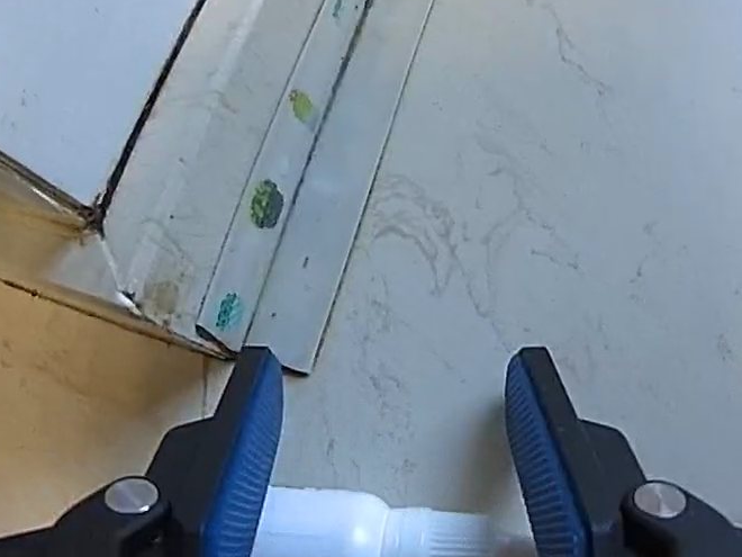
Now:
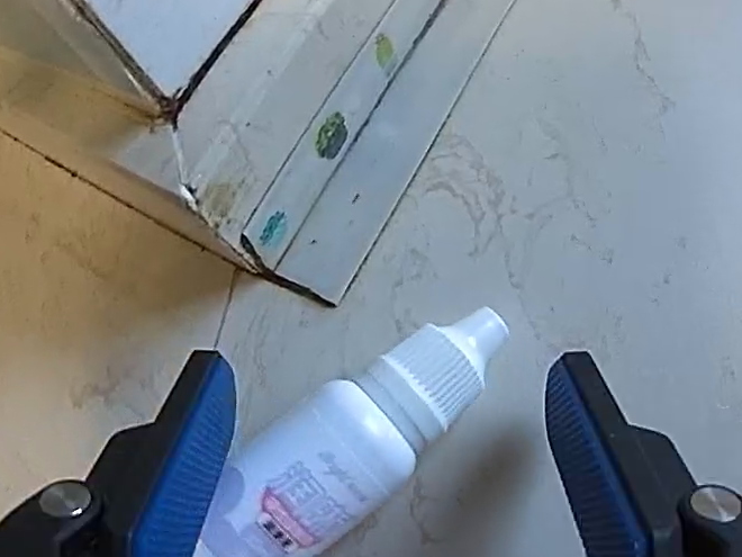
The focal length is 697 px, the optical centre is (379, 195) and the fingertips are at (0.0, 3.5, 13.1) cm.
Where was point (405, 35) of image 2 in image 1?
[320, 85]
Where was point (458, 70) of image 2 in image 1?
[382, 107]
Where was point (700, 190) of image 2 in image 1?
[656, 171]
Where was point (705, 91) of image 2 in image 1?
[639, 67]
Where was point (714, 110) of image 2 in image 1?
[652, 84]
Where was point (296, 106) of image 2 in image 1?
[220, 185]
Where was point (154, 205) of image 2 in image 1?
[110, 312]
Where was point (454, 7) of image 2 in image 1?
[366, 44]
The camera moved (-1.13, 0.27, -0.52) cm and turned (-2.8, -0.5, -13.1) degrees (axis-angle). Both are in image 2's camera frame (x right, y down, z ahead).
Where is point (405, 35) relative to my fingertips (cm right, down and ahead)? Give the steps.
In image 1: (320, 85)
Lens distortion: small
Corrected for the turn = (320, 85) rotated by (2.8, 0.5, 13.1) degrees = (356, 40)
Parallax in x = 356 − 405 = -49 px
Pixels from centre = 356 − 379 = -23 px
Depth = (focal length × move right − pixels from centre × move ahead) ÷ parallax = (697 × (-1.13) − (-23) × (-0.52)) ÷ (-49) = (-787.61 − 11.96) ÷ (-49) = -799.57 ÷ (-49) = 16.3 cm
Right of the camera = (x − centre x) × depth ÷ focal length = (405 − 379) × 16.3 ÷ 697 = 0.6 cm
Down from the camera = (y − centre y) × depth ÷ focal length = (35 − 195) × 16.3 ÷ 697 = -3.7 cm
From the fingertips = (right, down, depth) − fingertips = (0.6, -3.7, 16.3) − (0.0, 3.5, 13.1) = (0.6, -7.2, 3.2) cm
Between the fingers? no
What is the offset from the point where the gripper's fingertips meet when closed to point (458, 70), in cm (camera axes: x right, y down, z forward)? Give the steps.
In image 1: (382, 107)
Lens distortion: small
Corrected for the turn = (382, 107) rotated by (2.8, 0.5, 13.1) degrees = (412, 76)
Parallax in x = 412 − 458 = -46 px
Pixels from centre = 412 − 379 = 33 px
Depth = (focal length × move right − pixels from centre × move ahead) ÷ parallax = (697 × (-1.13) − 33 × (-0.52)) ÷ (-46) = (-787.61 − (-17.16)) ÷ (-46) = -770.45 ÷ (-46) = 16.7 cm
Right of the camera = (x − centre x) × depth ÷ focal length = (458 − 379) × 16.7 ÷ 697 = 1.9 cm
Down from the camera = (y − centre y) × depth ÷ focal length = (70 − 195) × 16.7 ÷ 697 = -3.0 cm
From the fingertips = (right, down, depth) − fingertips = (1.9, -3.0, 16.7) − (0.0, 3.5, 13.1) = (1.9, -6.5, 3.6) cm
Between the fingers? no
